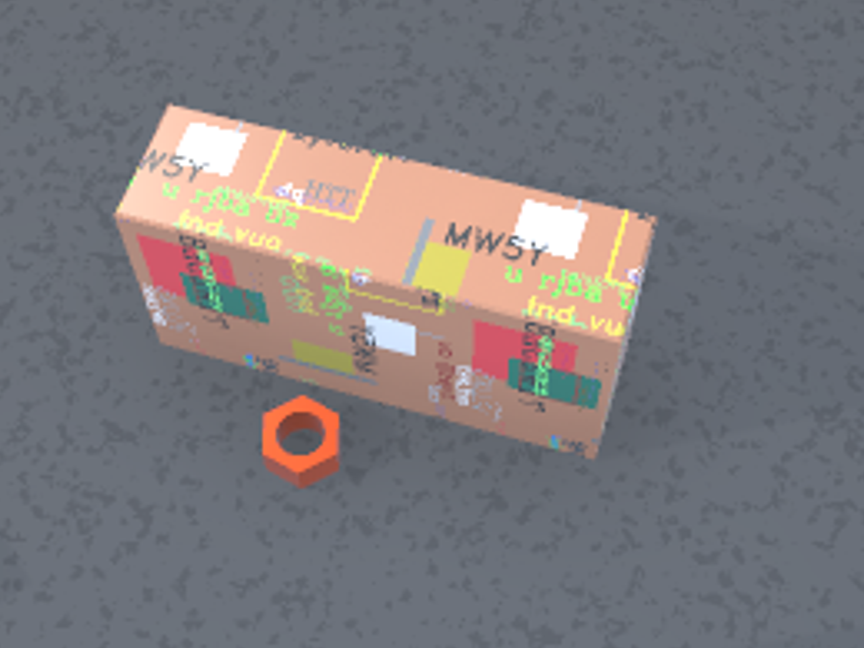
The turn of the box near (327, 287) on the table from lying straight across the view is 17°.
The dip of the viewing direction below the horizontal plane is 59°.
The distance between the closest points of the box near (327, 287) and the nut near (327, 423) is 8 millimeters.
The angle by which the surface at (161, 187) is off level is 0°.
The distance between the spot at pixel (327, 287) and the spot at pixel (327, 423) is 45 millimeters.
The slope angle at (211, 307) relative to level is 90°.
